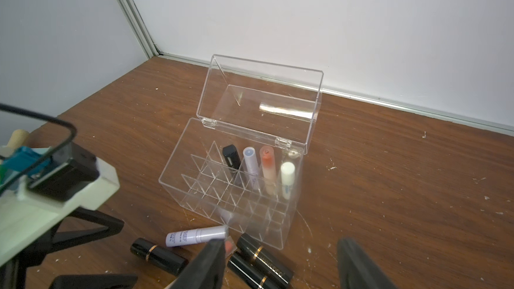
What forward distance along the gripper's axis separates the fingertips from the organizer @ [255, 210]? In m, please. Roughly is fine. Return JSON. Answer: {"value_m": 0.16}
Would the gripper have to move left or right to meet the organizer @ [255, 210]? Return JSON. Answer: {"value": "left"}
